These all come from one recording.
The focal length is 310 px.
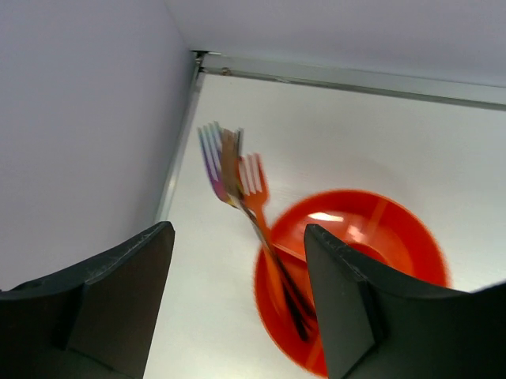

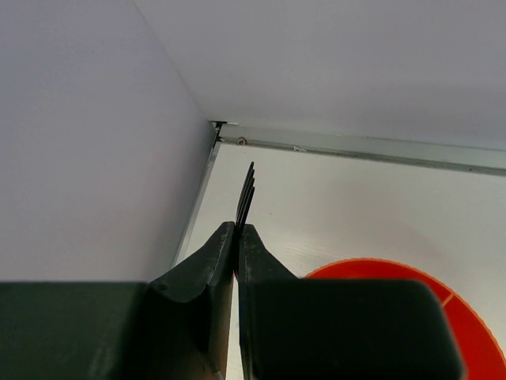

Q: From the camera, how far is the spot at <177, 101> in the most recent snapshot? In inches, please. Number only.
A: 14.3
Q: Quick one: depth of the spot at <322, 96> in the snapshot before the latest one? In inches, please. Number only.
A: 14.4
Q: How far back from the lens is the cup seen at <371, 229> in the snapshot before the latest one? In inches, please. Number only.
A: 10.9
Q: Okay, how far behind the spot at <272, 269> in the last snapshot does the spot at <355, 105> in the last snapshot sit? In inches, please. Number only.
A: 8.9
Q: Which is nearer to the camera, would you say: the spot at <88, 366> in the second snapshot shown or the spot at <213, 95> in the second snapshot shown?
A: spot at <88, 366> in the second snapshot shown
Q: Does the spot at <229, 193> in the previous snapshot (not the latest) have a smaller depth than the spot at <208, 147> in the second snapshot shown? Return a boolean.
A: True
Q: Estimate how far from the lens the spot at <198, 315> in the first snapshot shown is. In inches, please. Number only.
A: 13.5
